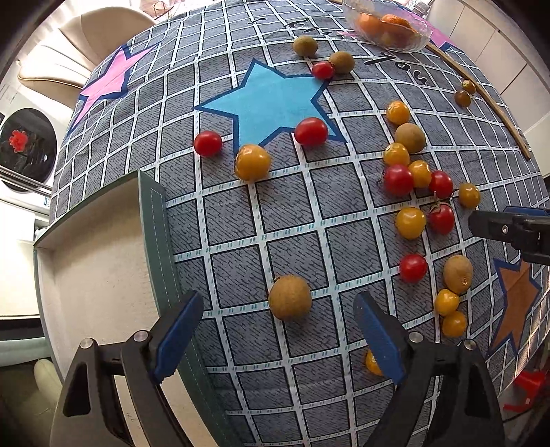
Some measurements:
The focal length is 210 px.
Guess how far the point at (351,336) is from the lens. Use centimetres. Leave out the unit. 12.4
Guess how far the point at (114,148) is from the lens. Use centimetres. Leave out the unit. 16.8
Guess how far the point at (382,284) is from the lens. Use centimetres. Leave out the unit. 12.8
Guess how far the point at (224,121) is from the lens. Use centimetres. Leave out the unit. 15.7
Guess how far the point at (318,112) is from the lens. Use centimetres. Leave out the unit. 15.2
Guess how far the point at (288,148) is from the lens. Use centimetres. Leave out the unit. 14.8
